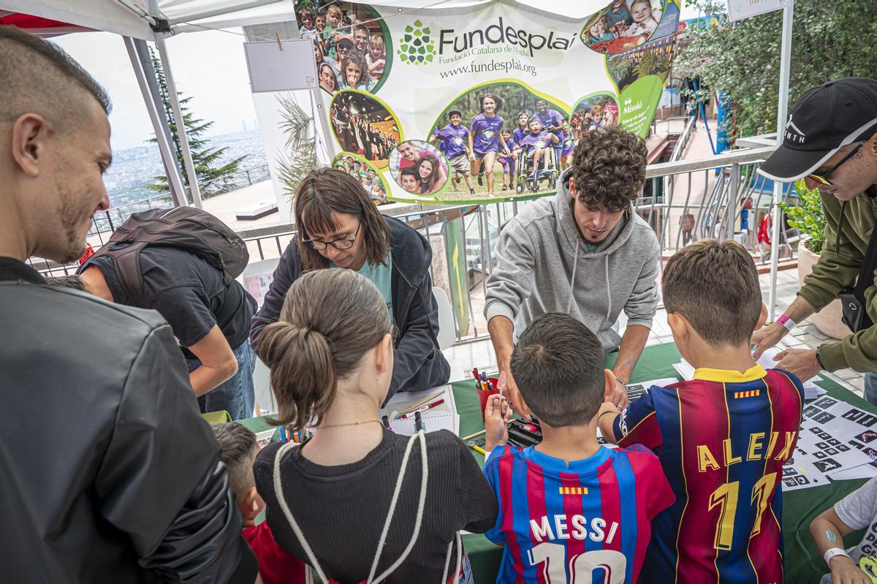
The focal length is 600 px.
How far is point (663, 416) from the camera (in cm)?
102.1
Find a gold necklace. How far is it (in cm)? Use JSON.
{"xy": [346, 425], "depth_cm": 88.1}
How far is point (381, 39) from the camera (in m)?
2.012
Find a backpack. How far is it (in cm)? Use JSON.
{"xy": [174, 235], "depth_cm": 143.3}
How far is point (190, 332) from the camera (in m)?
1.362
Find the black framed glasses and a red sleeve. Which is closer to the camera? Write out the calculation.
Black framed glasses: at (333, 242), depth ≈ 139.7 cm
Red sleeve: at (650, 479), depth ≈ 96.0 cm
Depths: 96.0 < 139.7
Answer: red sleeve
